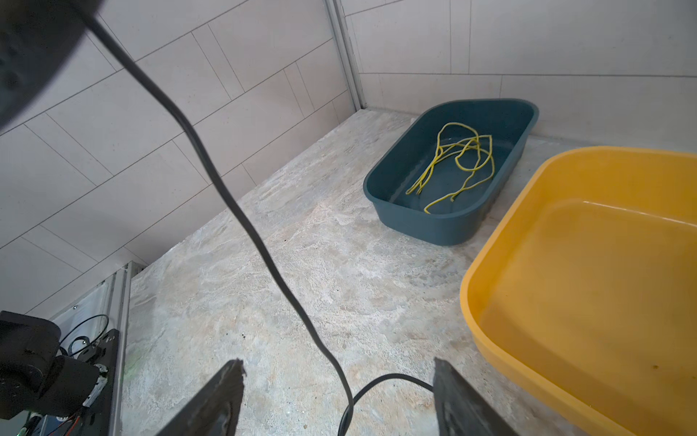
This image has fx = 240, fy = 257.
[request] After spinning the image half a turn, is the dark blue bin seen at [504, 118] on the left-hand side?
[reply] yes
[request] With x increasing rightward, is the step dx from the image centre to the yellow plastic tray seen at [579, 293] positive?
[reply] yes
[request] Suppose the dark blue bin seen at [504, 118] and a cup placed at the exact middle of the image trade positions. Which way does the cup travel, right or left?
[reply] right
